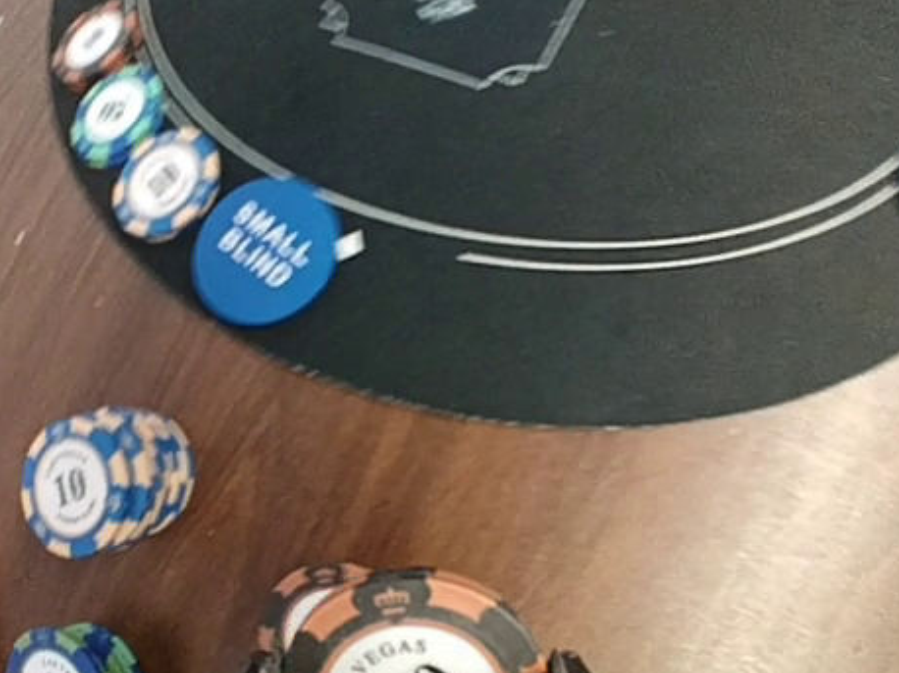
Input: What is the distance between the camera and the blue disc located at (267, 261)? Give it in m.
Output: Around 0.199 meters.
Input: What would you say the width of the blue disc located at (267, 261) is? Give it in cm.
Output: Around 4.8 centimeters.
